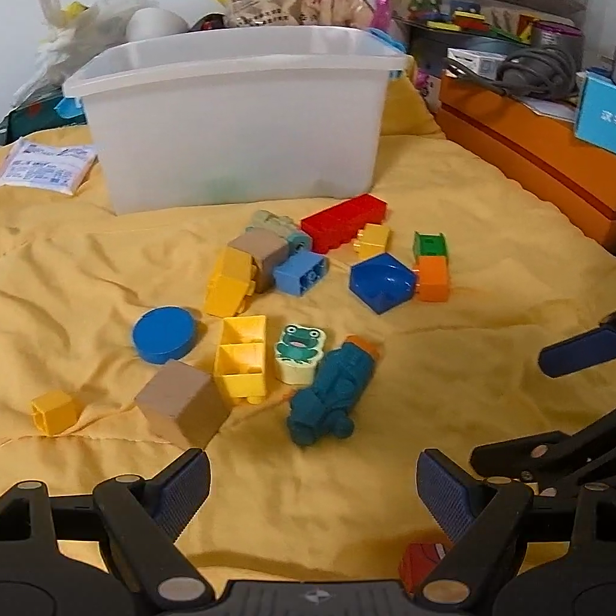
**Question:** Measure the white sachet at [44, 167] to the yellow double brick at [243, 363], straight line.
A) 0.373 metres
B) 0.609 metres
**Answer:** A

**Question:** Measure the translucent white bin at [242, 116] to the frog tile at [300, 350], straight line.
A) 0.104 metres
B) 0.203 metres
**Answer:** B

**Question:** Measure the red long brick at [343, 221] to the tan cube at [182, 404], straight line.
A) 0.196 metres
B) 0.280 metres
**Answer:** A

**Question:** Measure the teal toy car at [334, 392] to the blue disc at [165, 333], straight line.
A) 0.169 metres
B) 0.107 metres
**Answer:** B

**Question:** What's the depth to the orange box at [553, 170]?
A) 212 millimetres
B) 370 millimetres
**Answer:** B

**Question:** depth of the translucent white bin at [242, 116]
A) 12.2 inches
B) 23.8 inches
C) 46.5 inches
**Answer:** A

